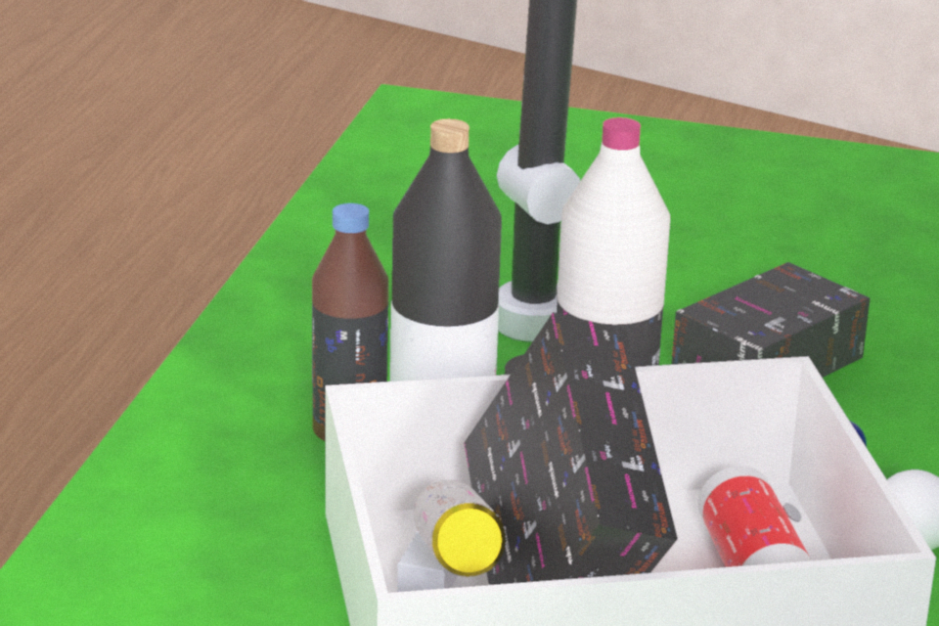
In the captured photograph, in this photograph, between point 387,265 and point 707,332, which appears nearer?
point 707,332

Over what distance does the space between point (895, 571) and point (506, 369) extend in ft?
1.740

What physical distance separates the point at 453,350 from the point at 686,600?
34.2cm

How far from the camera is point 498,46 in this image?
15.992 feet

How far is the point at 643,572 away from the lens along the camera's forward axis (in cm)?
162.7

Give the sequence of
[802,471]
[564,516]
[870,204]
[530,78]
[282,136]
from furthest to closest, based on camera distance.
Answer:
[282,136], [870,204], [530,78], [802,471], [564,516]

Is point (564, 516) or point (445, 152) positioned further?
point (445, 152)

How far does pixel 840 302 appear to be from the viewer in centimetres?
210.5

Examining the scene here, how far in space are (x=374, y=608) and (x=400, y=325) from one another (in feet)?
1.112

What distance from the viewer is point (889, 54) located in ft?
14.488

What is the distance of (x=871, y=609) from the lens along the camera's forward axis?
1644 millimetres

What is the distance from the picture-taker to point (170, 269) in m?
3.898

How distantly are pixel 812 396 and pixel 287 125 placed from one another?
2.711 m

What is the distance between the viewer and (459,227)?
181.2 centimetres

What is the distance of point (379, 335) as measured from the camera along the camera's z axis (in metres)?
1.942

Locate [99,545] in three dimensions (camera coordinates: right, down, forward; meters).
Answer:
(-0.295, 0.185, 1.831)

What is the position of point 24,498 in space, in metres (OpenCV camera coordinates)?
(-0.629, 0.262, 3.247)
